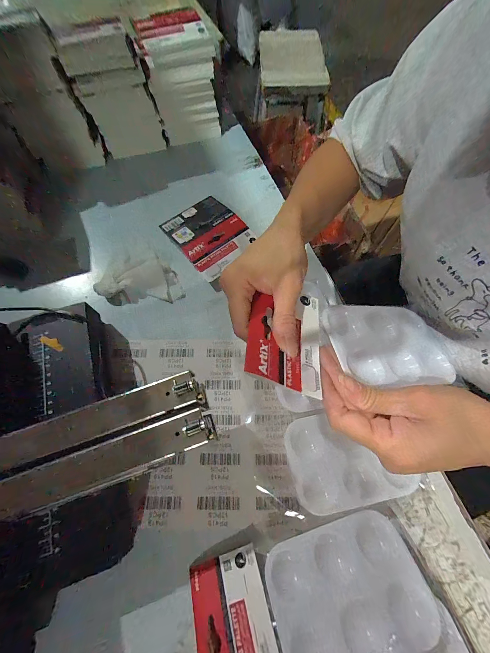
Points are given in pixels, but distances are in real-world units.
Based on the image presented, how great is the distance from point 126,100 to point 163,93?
6.1 centimetres

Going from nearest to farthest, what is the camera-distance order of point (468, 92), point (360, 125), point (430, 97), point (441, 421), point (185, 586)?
point (441, 421) → point (468, 92) → point (430, 97) → point (185, 586) → point (360, 125)

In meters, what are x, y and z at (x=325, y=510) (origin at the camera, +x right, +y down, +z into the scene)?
(0.075, 0.172, 0.240)

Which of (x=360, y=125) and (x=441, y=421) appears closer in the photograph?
(x=441, y=421)

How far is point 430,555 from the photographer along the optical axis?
0.244 m

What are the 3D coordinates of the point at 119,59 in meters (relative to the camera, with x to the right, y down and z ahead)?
(-0.182, -0.386, 0.371)

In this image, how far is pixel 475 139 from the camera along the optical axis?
18.5 cm

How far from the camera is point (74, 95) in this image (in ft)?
1.266

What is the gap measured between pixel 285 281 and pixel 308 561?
0.246 meters

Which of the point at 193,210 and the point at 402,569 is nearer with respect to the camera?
the point at 402,569

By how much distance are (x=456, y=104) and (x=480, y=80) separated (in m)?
0.016

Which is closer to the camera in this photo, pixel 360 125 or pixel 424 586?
pixel 424 586

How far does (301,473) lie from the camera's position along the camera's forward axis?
252mm

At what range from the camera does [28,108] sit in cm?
38.1

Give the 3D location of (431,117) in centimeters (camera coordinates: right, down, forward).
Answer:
(15.0, -16.9, 20.7)

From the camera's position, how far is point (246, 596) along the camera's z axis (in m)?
0.219

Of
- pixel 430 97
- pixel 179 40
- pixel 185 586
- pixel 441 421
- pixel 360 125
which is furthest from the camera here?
pixel 179 40

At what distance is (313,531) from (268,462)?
70 millimetres

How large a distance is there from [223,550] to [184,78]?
635 millimetres

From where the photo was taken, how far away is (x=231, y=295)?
0.203m

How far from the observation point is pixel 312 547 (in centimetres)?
23.3

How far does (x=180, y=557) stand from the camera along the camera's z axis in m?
0.243

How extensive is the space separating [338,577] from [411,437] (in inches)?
6.28
